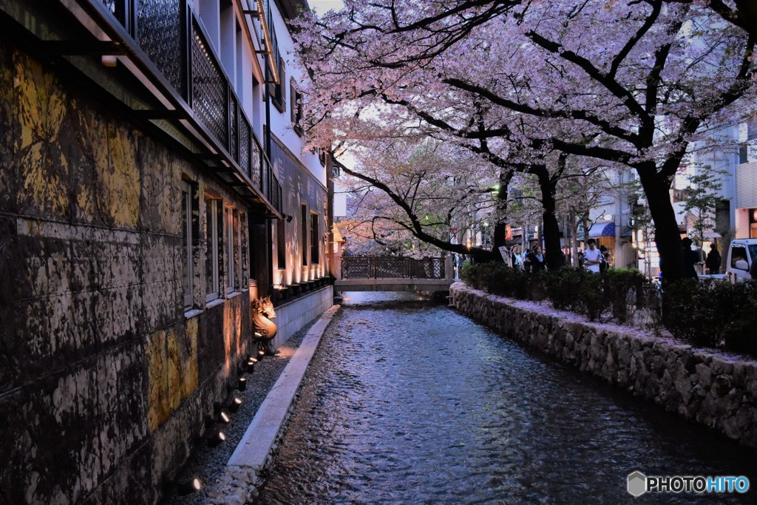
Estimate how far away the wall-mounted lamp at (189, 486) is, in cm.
468.0
